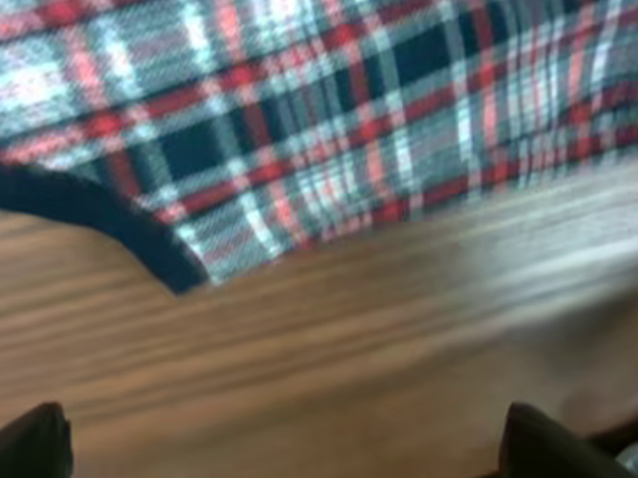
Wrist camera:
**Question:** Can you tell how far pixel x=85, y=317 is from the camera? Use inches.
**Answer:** 9.0

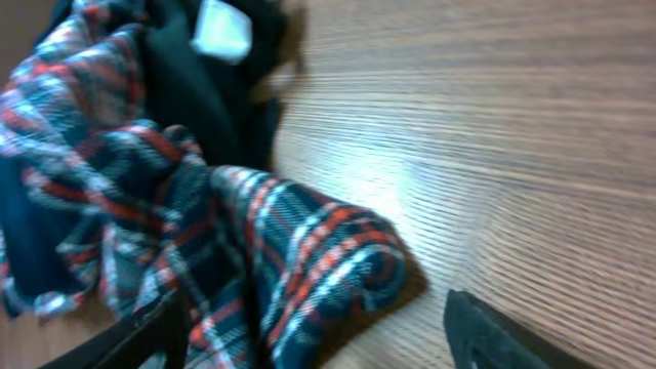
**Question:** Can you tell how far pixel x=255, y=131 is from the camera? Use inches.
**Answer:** 8.2

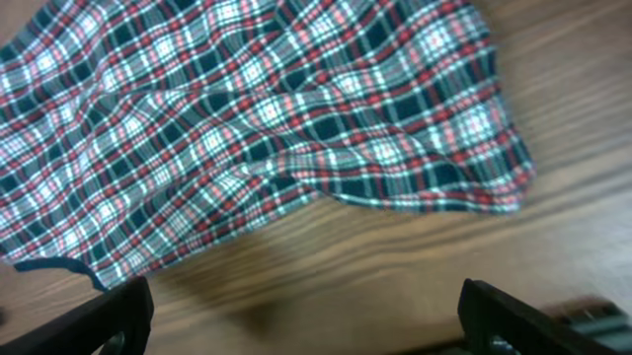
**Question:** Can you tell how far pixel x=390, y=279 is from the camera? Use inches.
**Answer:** 12.6

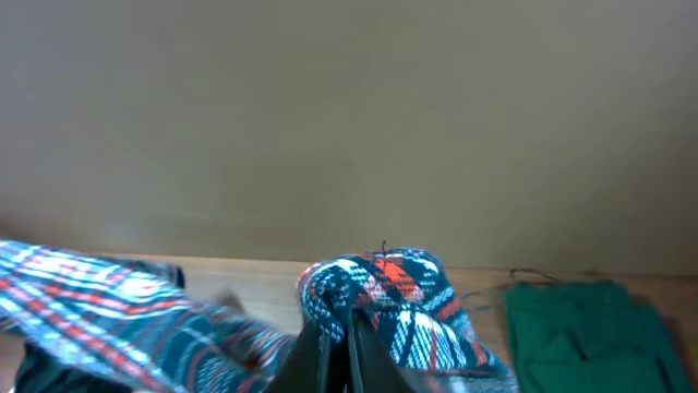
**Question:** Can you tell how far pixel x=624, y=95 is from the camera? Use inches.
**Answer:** 13.0

